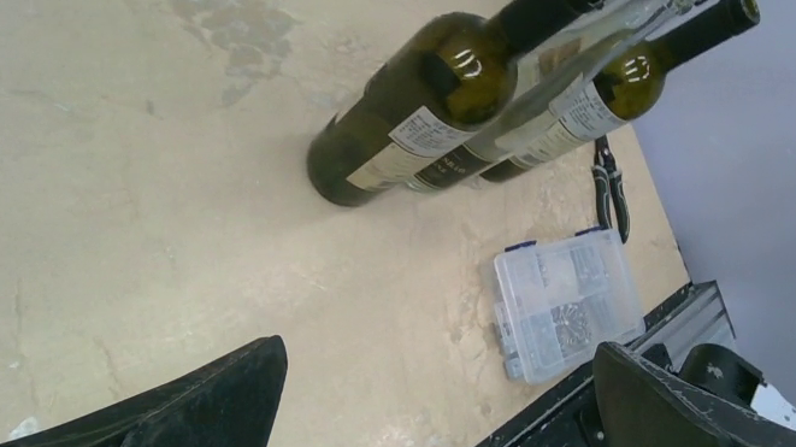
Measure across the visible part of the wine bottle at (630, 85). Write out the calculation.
Real span ≈ 29.0 cm
Edges: (489, 180), (755, 2)
Apparent span = sqrt((755 - 489)^2 + (180 - 2)^2) = 320 px
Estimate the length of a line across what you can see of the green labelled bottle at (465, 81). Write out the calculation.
Real span ≈ 6.9 cm
Edges: (417, 33), (498, 114)
Apparent span = sqrt((498 - 417)^2 + (114 - 33)^2) = 115 px
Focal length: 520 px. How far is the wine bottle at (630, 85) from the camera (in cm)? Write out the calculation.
Distance = focal length * real span / apparent span = 520 * 29.0 / 320 = 47.1 cm
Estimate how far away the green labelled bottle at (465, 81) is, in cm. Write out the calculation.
Distance = focal length * real span / apparent span = 520 * 6.9 / 115 = 31.2 cm
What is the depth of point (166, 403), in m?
0.093
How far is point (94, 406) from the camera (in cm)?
33.3
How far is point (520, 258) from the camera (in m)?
0.536
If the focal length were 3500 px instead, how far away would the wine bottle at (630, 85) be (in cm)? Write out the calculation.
Distance = focal length * real span / apparent span = 3500 * 29.0 / 320 = 317.2 cm
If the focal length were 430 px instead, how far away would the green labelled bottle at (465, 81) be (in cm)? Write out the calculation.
Distance = focal length * real span / apparent span = 430 * 6.9 / 115 = 25.8 cm
